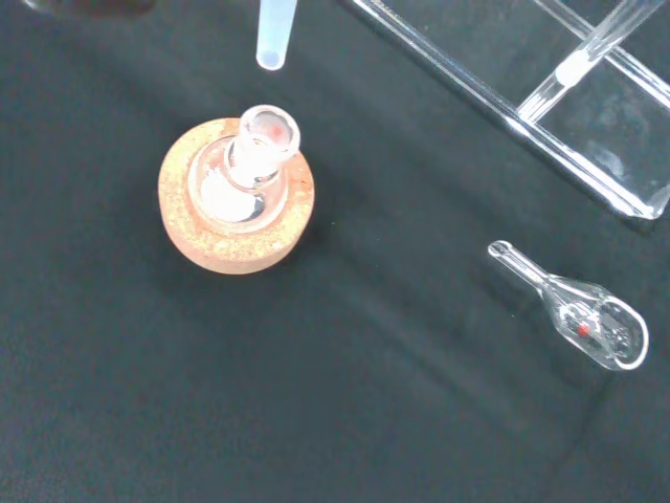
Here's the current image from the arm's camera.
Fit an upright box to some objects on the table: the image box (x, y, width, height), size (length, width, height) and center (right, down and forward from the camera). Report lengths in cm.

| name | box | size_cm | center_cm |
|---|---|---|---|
| pear-shaped glass flask | [488, 241, 160, 129] | [10.5, 3.1, 2.8] | [13.4, 3.0, 36.9] |

